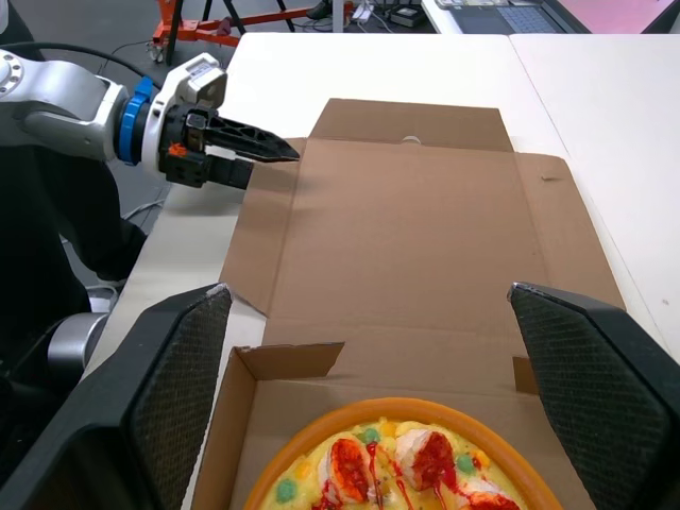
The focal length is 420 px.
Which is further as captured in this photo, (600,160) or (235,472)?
(600,160)

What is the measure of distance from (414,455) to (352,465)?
34mm

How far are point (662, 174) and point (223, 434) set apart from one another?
46.4cm

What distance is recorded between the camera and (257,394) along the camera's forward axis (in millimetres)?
269

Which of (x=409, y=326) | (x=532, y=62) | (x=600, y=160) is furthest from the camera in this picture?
(x=532, y=62)

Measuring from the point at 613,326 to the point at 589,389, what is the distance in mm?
12

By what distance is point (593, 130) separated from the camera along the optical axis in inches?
18.41

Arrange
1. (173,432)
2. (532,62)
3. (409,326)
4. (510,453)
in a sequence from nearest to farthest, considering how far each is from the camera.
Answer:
(173,432) → (510,453) → (409,326) → (532,62)

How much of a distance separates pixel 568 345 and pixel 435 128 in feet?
1.31

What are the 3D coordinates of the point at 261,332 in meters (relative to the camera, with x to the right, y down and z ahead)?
(-0.058, 0.054, 0.301)

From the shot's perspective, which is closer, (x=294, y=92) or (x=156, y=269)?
(x=156, y=269)

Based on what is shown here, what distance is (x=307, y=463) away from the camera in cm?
23.0

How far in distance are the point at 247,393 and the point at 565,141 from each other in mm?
419

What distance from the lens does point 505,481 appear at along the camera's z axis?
0.22 metres

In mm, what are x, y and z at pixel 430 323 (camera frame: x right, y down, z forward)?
(64, 48, 302)

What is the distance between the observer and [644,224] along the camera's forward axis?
0.37m

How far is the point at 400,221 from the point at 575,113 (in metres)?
0.29

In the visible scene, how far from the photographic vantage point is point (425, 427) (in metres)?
0.24

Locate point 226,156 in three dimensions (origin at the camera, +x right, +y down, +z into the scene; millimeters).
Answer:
(-114, -98, 411)

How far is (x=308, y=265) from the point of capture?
338mm

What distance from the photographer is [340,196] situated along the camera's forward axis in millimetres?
390

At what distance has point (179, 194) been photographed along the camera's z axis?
389mm
